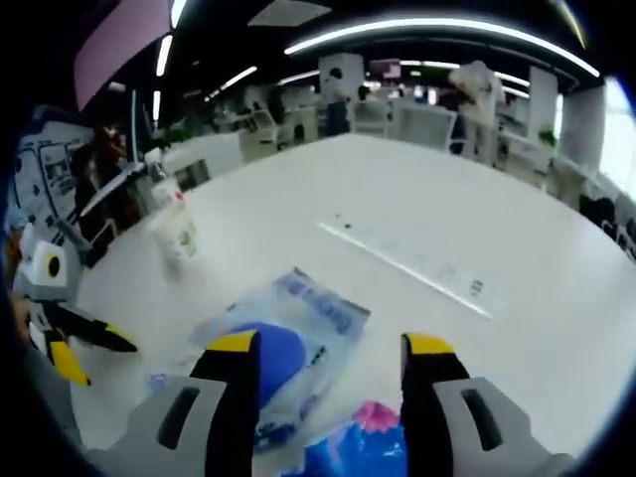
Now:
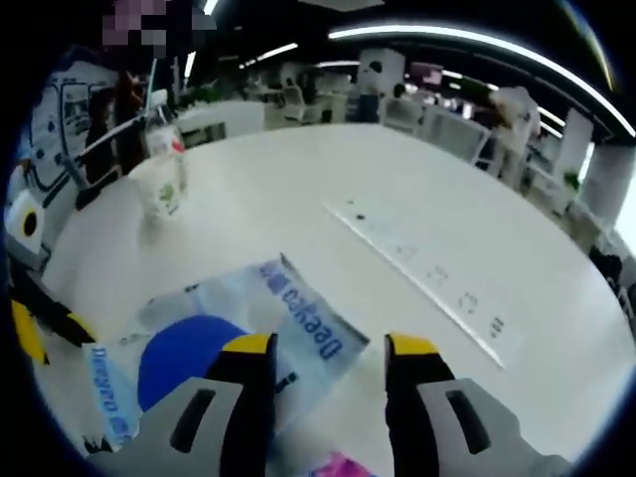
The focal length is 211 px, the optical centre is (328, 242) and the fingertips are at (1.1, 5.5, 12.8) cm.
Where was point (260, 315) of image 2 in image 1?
[288, 313]
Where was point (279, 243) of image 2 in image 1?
[289, 260]
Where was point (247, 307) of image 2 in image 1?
[277, 310]
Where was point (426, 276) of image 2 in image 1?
[410, 261]
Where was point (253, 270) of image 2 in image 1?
[276, 283]
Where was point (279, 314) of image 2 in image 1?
[302, 309]
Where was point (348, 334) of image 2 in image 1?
[354, 311]
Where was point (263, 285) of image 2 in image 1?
[286, 292]
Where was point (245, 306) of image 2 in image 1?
[275, 309]
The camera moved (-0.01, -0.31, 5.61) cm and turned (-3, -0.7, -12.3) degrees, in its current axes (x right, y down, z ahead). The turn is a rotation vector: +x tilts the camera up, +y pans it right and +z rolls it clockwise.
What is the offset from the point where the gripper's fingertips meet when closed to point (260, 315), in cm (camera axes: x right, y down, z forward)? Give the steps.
In image 1: (288, 313)
Lens distortion: small
Without the rotation = (288, 313) rotated by (3, 0.7, 12.3) degrees = (278, 291)
Disparity in y = 291 - 315 = -24 px
Pixels from centre = 291 - 242 = 49 px
Depth = (focal length * move down - pixels from centre * move ahead) / disparity = (211 * (-0.31) - 49 * 5.61) / (-24) = (-65.41 - 274.89) / (-24) = -340.3 / (-24) = 14.2 cm
Right of the camera: about -4.9 cm
Down from the camera: about 5.4 cm
Offset = (right, down, depth) - fingertips = (-4.9, 5.4, 14.2) - (1.1, 5.5, 12.8) = (-6.0, -0.1, 1.4) cm
Would the fingertips close on that exact spot? no
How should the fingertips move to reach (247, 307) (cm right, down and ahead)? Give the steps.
In image 1: (277, 310)
Lens distortion: too large to triangulate
Depth by eye: about 13.7 cm
Right of the camera: about -5.7 cm
Down from the camera: about 4.6 cm
Offset = (right, down, depth) - fingertips = (-5.7, 4.6, 13.7) - (1.1, 5.5, 12.8) = (-6.8, -0.9, 0.9) cm
Would the fingertips close on that exact spot? no
